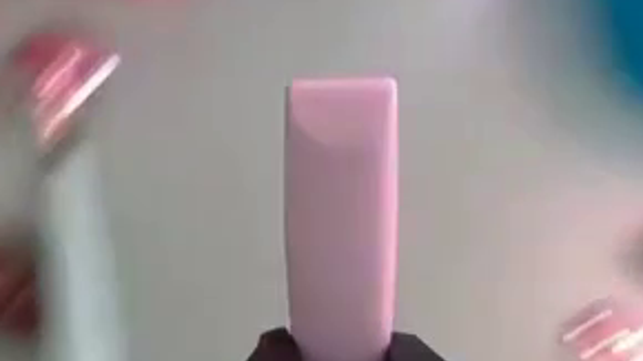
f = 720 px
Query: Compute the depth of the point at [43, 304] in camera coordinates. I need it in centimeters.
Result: 25.0 cm.
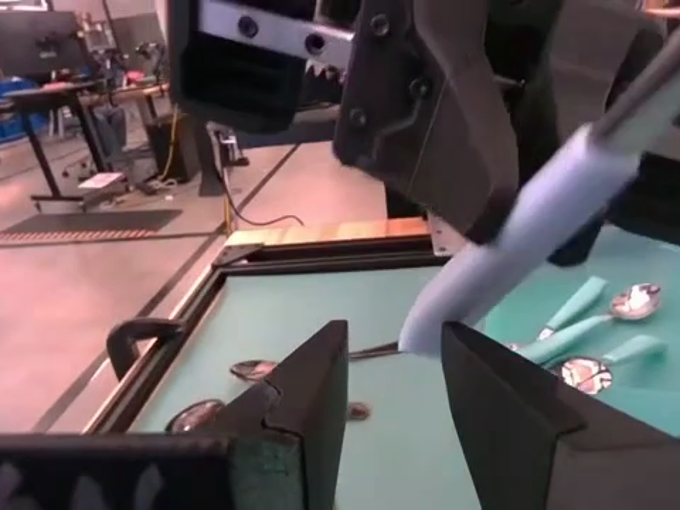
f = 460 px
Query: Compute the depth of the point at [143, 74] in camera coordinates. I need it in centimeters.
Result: 418.7 cm.
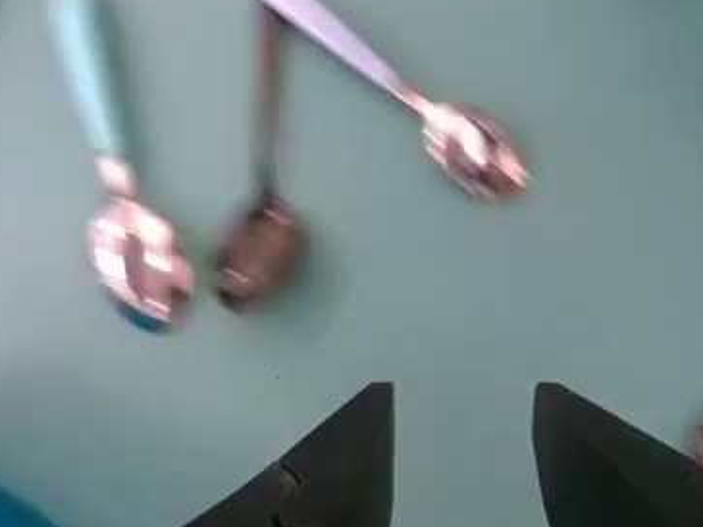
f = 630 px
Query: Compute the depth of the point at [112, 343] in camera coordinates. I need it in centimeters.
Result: 27.6 cm.
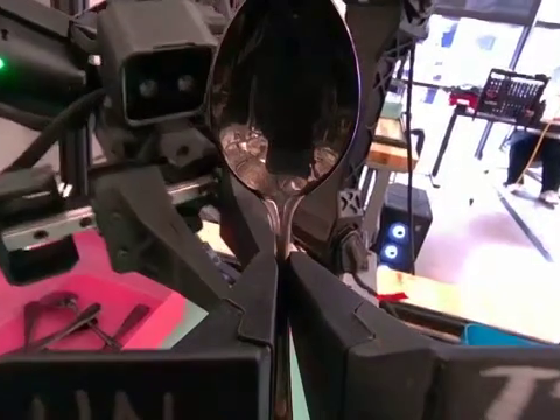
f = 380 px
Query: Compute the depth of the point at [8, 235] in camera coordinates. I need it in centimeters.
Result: 15.8 cm.
